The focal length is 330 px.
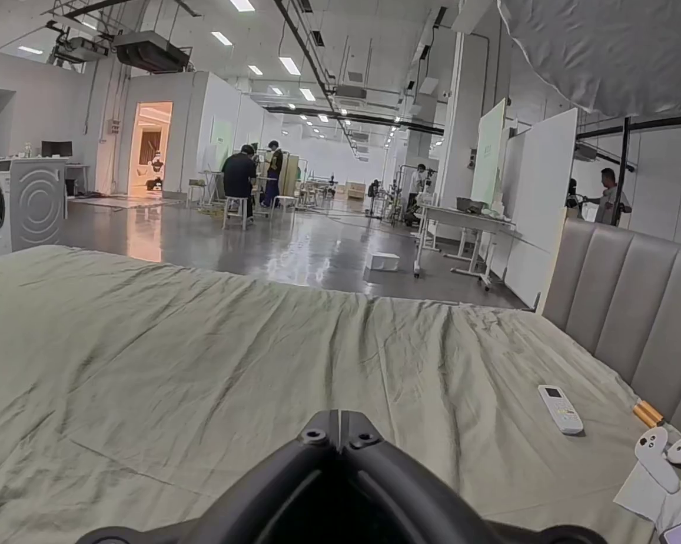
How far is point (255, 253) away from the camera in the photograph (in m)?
3.462

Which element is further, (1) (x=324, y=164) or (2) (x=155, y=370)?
(1) (x=324, y=164)

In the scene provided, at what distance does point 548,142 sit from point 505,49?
3992mm

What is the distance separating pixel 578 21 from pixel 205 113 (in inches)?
282.39

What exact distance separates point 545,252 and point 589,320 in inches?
77.87

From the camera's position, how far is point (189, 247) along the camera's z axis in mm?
3359

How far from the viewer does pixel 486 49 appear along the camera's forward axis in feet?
16.144

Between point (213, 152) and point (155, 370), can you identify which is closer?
point (155, 370)

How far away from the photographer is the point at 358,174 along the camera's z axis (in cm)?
723.3

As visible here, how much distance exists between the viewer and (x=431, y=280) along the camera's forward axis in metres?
3.258

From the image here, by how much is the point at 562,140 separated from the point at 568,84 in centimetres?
174.1

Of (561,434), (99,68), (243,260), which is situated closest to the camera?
(561,434)

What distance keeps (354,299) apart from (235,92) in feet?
26.038

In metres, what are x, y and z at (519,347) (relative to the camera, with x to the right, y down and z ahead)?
(0.451, 0.191, 0.752)

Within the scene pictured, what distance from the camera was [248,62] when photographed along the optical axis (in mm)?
6809

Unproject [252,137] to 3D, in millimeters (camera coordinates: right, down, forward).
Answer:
(-2049, -3126, 7192)

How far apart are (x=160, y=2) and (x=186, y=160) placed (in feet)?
11.955

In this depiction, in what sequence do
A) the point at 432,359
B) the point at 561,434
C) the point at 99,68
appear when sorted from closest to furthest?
the point at 561,434 < the point at 432,359 < the point at 99,68

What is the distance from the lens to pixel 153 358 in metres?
0.511

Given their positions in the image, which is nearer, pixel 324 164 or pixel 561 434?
pixel 561 434

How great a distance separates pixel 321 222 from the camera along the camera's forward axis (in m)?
6.015

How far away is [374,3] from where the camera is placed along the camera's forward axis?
5277 mm

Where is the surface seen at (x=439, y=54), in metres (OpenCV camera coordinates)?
(2.084, -4.564, 5.876)
